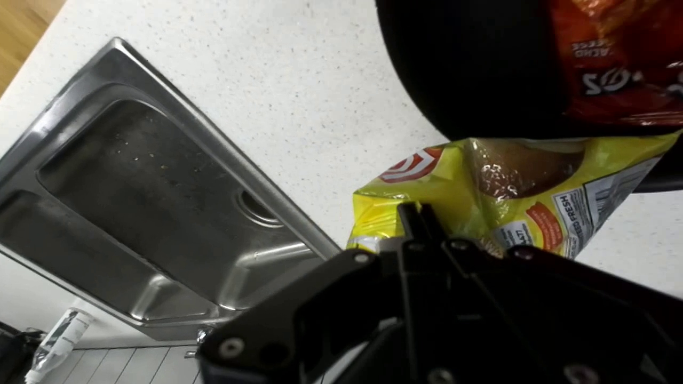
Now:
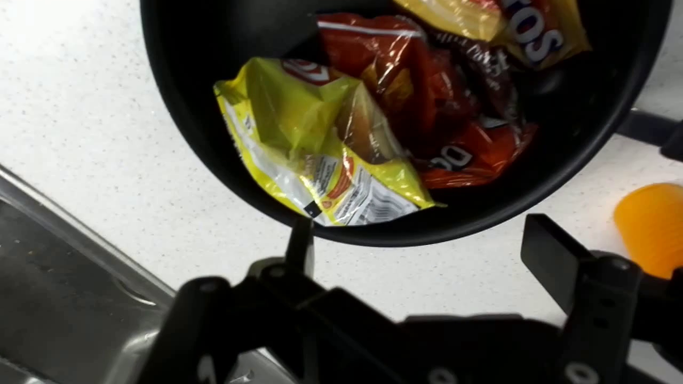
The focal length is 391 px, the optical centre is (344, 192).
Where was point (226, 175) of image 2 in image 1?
[419, 94]
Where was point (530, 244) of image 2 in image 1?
on the gripper
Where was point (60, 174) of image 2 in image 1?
[217, 88]
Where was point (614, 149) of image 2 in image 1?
out of view
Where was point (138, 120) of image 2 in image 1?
[308, 30]
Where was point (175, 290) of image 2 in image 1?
[306, 215]
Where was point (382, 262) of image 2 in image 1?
hidden
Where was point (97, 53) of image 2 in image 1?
out of view
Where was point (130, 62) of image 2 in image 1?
out of view
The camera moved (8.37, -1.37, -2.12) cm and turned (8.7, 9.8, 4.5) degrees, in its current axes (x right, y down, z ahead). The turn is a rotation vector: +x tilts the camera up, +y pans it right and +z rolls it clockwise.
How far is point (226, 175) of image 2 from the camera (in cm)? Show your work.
In image 1: (419, 94)
Lens distortion: small
Without the rotation = (419, 94) rotated by (-8.7, -9.8, -4.5) degrees = (345, 154)
Shift in x = 345 − 226 = 119 px
Pixels from centre = 345 − 344 = 1 px
Depth = (focal length × move right − pixels from centre × move ahead) ÷ shift = (391 × 8.37 − 1 × (-2.12)) ÷ 119 = (3272.67 − (-2.12)) ÷ 119 = 3274.79 ÷ 119 = 27.5 cm
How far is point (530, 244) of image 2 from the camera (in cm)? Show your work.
In image 1: it moves with the camera, so can't triangulate
Estimated depth ≈ 15.5 cm
